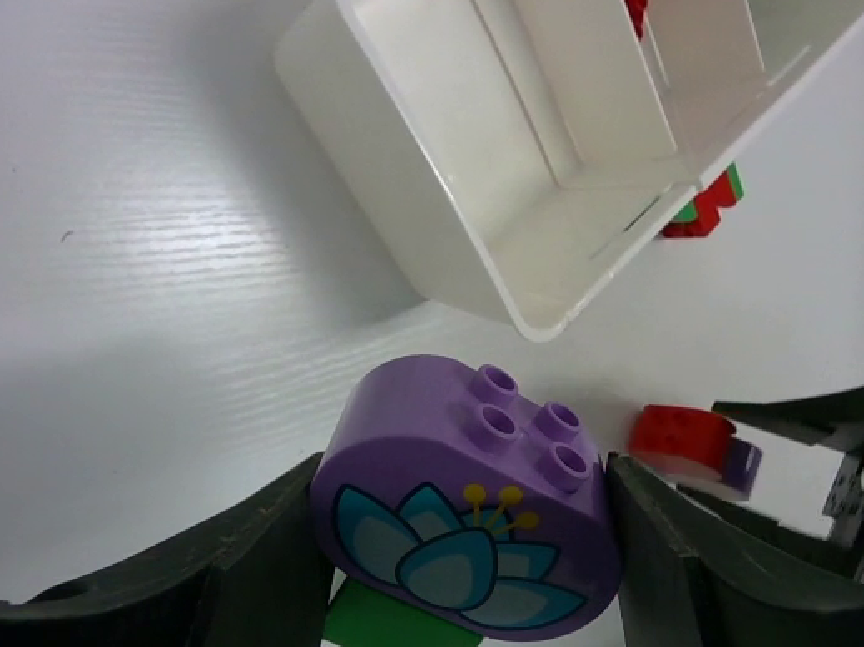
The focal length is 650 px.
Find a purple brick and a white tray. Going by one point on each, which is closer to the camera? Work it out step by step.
Purple brick: at (460, 496), depth ~ 11.5 cm
White tray: at (516, 142), depth ~ 33.6 cm
Compare the depths: 11.5 < 33.6
Closer to the camera: purple brick
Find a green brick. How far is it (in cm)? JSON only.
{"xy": [372, 624], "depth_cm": 13.3}
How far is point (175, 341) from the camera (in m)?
0.252
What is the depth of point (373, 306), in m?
0.301
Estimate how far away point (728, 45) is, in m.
0.349
